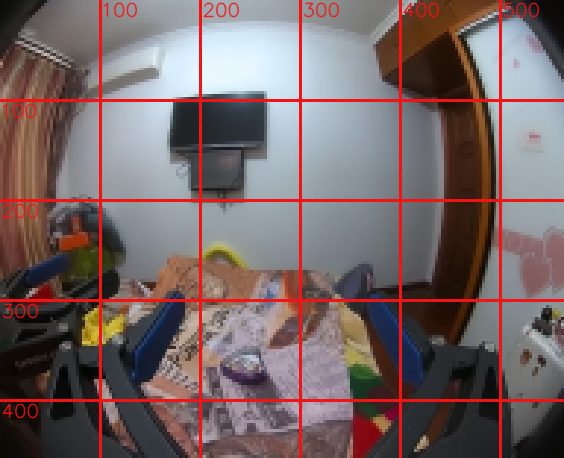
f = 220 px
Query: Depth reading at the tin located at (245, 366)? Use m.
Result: 0.42
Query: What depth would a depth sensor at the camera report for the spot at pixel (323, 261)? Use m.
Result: 1.75
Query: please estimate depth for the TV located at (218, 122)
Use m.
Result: 1.42
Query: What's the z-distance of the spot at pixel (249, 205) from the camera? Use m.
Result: 1.62
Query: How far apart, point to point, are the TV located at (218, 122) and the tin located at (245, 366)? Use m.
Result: 1.53
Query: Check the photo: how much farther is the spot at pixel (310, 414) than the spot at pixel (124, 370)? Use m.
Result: 0.23
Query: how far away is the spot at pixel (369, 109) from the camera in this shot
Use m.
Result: 1.52
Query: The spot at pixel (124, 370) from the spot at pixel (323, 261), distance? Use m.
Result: 1.77
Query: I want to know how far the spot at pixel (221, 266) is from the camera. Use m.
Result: 1.06
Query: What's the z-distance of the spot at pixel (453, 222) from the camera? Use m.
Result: 1.50
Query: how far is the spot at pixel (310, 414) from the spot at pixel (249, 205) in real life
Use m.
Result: 1.46
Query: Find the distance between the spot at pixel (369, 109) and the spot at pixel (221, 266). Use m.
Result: 1.69
